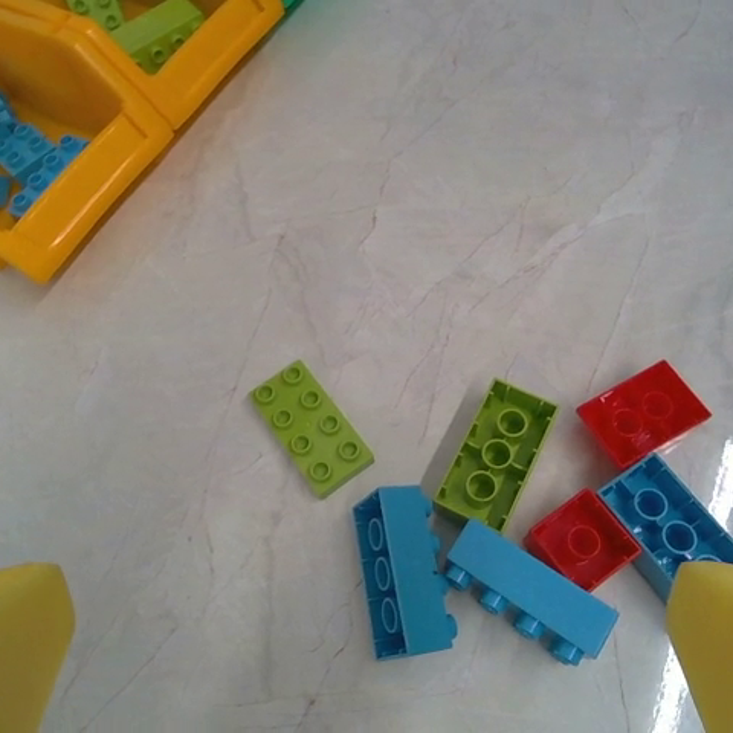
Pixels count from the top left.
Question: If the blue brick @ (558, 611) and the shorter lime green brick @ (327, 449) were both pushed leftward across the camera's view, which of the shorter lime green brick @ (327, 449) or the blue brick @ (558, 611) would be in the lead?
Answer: The shorter lime green brick

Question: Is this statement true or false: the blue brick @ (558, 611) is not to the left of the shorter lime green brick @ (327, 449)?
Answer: True

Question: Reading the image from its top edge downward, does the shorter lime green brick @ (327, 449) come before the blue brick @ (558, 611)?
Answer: Yes

